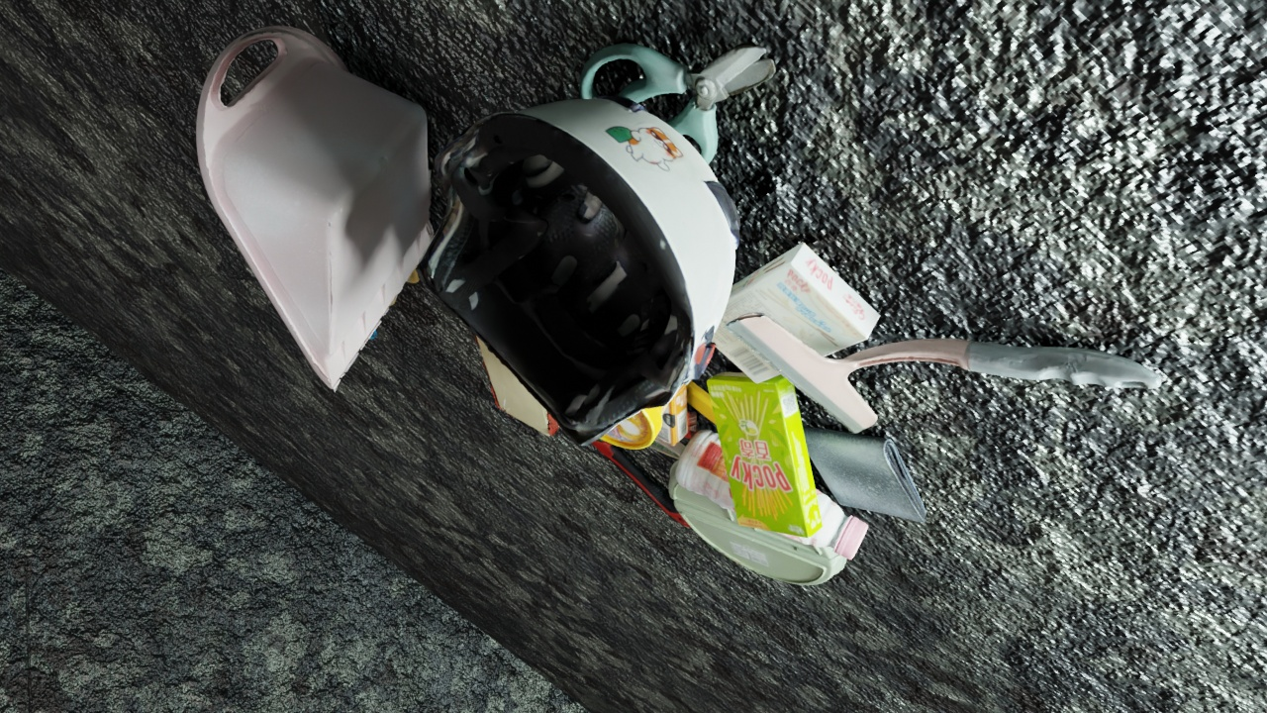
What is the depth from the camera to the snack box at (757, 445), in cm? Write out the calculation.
Edges: (747, 377), (779, 533)
Actual span across the line of sight ≈ 15.0 cm
Apparent span = √((779 - 747)² + (533 - 377)²) = 159 px
Focal length ≈ 910 px
Distance = focal length × actual span / apparent span = 910 × 15.0 / 159 = 85.8 cm
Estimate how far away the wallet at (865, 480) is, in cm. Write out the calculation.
Edges: (805, 428), (925, 520)
Actual span across the line of sight ≈ 14.3 cm
Apparent span = √((925 - 805)² + (520 - 428)²) = 151 px
Distance = focal length × actual span / apparent span = 910 × 14.3 / 151 = 86.2 cm
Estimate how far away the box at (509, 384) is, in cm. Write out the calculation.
Edges: (476, 339), (558, 429)
Actual span across the line of sight ≈ 13.7 cm
Apparent span = √((558 - 476)² + (429 - 339)²) = 122 px
Distance = focal length × actual span / apparent span = 910 × 13.7 / 122 = 102.2 cm
